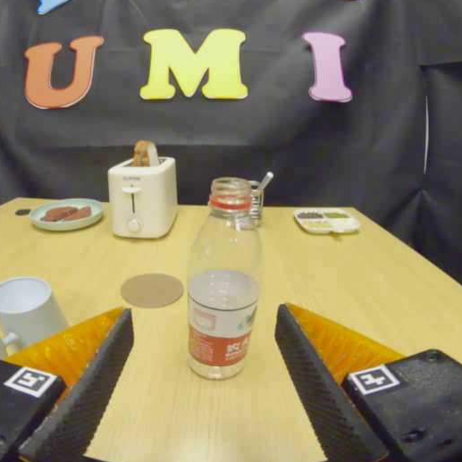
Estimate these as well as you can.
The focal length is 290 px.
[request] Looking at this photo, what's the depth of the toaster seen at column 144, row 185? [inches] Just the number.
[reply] 22.4
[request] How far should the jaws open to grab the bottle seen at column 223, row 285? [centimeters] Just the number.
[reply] 5.3
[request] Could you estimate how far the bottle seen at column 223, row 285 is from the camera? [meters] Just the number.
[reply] 0.206
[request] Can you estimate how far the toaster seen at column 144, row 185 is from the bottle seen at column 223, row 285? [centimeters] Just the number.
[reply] 40.0
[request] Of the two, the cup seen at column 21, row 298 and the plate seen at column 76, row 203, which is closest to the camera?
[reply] cup
